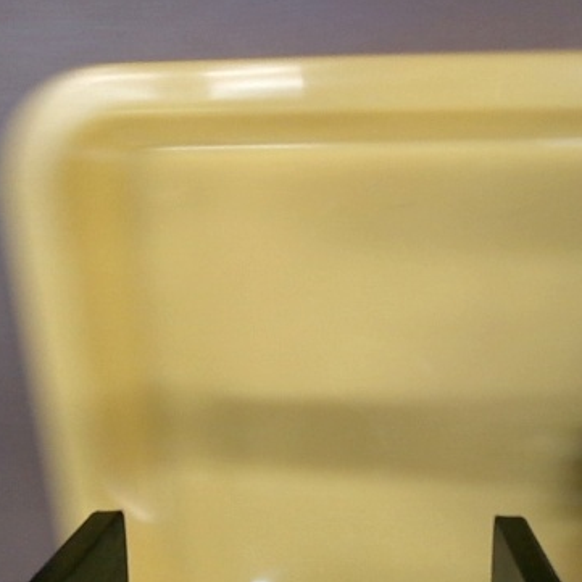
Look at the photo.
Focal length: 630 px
Determine the vertical component, in the gripper camera image, of the yellow tray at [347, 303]'s offset from the gripper's pointing line.
a. 0.053 metres down
b. 0.053 metres up
-> b.
depth of the yellow tray
a. 0.070 metres
b. 0.212 metres
c. 0.121 metres
d. 0.370 metres
-> b.
From the jaws, how far left or right is the yellow tray?
-> 0.008 metres right
